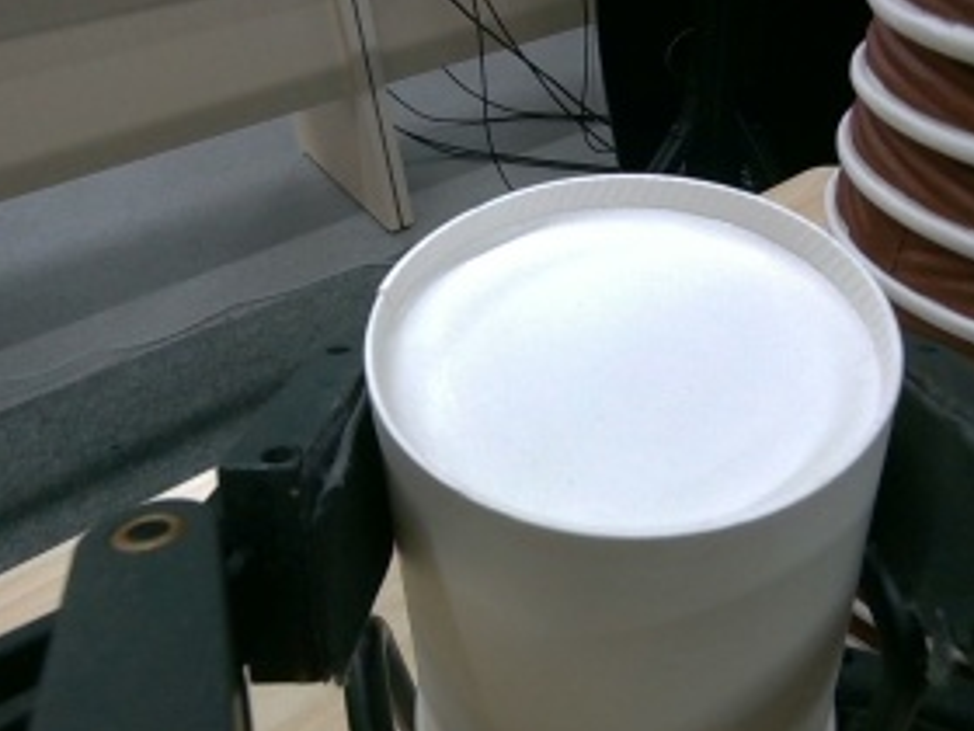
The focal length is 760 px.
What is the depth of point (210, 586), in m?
0.06
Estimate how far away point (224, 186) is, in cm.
184.0
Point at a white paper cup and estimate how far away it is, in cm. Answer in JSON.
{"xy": [631, 360], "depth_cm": 8.4}
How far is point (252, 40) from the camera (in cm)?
128.8
